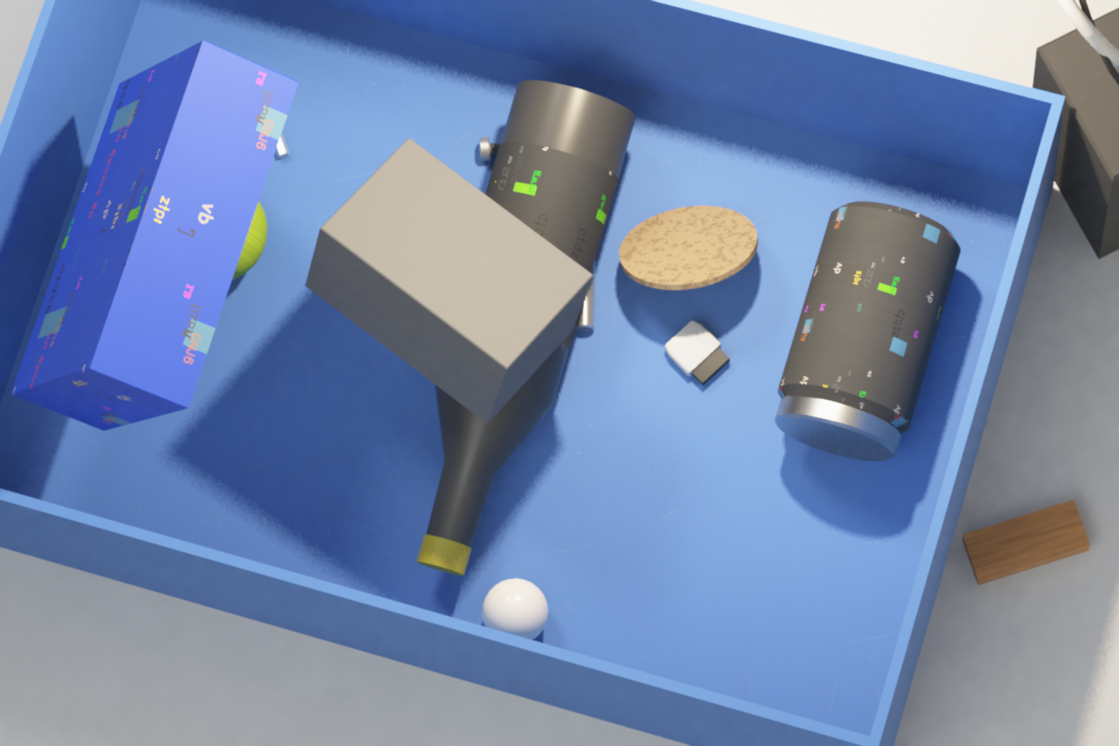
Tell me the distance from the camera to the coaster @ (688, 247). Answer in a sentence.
Along the camera's viewing axis, the coaster @ (688, 247) is 7.9 ft out.
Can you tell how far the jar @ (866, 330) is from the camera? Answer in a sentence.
Measured from the camera, the jar @ (866, 330) is 7.7 ft away.
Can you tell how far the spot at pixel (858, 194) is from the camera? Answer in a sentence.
The range from the camera to the spot at pixel (858, 194) is 8.1 ft.
